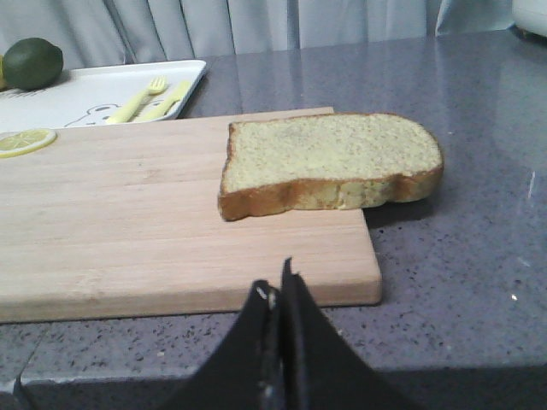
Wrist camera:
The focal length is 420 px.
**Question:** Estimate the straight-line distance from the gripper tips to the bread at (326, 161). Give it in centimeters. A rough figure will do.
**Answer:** 17 cm.

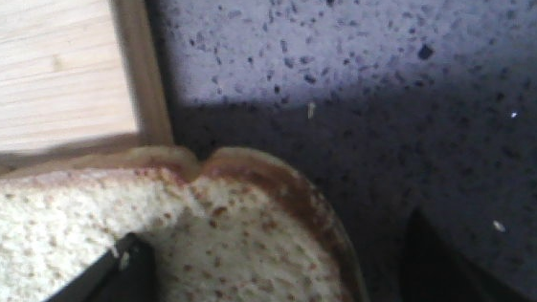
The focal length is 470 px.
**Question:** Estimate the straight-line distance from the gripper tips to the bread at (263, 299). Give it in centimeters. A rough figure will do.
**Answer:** 1 cm.

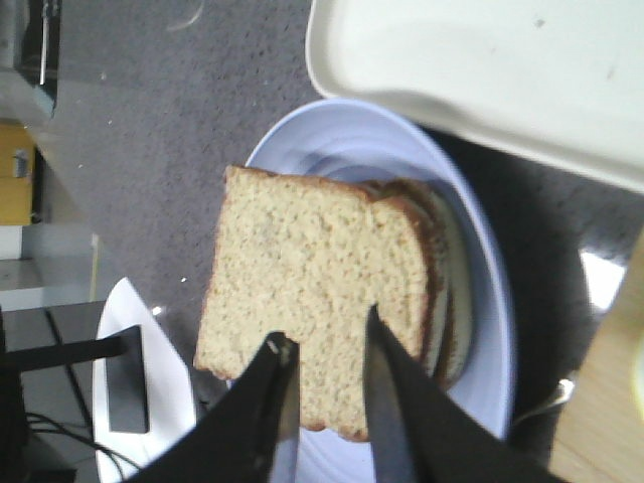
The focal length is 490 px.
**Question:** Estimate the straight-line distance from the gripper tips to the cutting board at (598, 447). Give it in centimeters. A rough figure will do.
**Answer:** 11 cm.

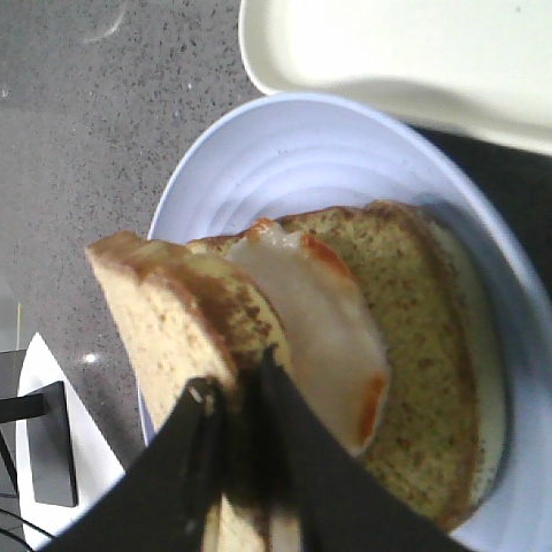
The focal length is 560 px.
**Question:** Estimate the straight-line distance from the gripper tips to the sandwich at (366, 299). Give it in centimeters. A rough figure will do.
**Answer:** 7 cm.

